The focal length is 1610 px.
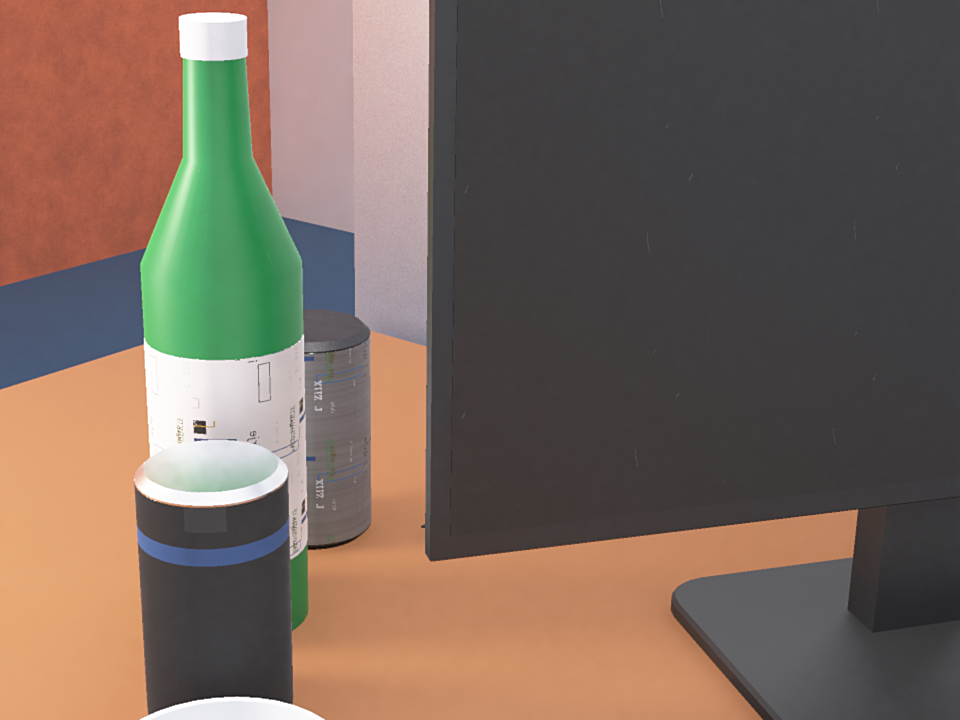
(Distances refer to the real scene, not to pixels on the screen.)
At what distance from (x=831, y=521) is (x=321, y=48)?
11.353 ft

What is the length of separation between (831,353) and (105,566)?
407mm

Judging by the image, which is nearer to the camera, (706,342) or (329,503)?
(706,342)

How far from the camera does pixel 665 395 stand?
0.704 meters

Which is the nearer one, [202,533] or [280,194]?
[202,533]

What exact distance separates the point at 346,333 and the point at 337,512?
0.100m

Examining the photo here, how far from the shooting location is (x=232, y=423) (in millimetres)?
751

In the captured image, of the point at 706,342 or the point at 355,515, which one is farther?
the point at 355,515

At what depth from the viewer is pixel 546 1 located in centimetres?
63.0

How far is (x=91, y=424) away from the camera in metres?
1.063

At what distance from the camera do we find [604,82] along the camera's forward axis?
64.8 centimetres

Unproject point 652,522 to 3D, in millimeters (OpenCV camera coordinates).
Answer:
(78, 73, 724)

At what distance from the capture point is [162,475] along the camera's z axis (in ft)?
2.246

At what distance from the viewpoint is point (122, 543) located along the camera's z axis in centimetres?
89.7

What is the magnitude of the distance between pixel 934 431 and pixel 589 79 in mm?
249

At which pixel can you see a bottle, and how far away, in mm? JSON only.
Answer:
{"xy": [226, 286], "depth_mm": 729}

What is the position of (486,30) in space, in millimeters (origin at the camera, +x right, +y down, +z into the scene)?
(3, -129, 626)

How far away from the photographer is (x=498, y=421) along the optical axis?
2.243 ft
